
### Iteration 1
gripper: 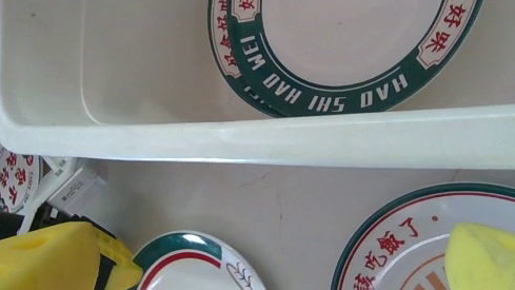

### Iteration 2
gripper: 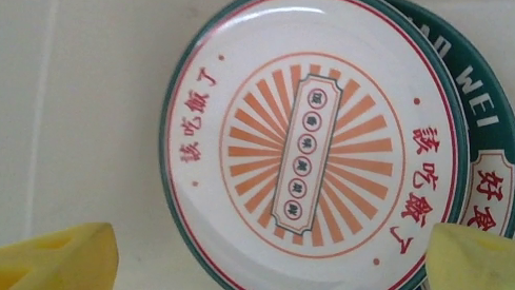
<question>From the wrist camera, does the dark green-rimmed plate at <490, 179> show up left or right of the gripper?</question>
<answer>Right</answer>
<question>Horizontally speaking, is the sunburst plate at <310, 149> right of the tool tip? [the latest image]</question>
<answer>Yes</answer>
